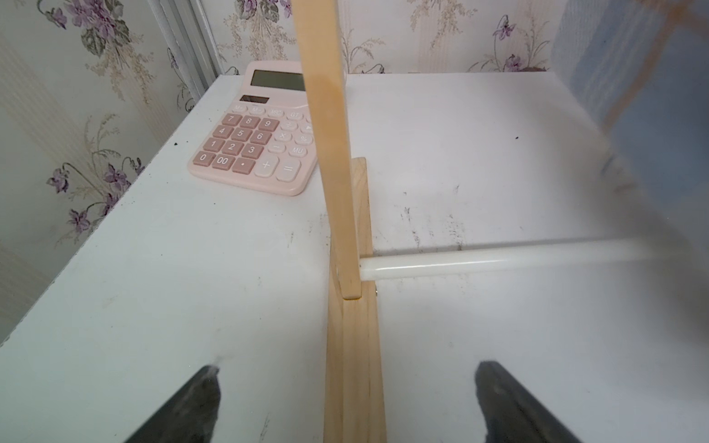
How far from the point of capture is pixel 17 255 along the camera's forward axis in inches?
9.70

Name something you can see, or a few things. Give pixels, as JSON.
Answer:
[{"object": "plaid scarf", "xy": [686, 75]}]

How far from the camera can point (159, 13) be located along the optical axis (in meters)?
0.35

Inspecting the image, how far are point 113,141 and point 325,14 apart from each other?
34.6cm

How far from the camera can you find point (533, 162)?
26.6cm

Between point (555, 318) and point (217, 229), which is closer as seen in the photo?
point (555, 318)

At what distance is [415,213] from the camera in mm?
240

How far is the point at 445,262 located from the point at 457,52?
0.988ft

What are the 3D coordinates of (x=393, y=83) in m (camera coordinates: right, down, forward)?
(0.047, -0.158, 0.367)

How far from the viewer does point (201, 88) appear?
0.42 meters

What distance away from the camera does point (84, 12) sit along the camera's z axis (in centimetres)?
27.8

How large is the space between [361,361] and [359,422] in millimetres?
26

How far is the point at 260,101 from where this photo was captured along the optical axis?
310 millimetres

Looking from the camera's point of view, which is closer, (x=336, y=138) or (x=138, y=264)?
(x=336, y=138)

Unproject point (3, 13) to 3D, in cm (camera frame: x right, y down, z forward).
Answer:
(-26.8, -14.9, 22.2)

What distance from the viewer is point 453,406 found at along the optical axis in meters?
0.16

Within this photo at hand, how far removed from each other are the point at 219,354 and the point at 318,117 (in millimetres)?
154
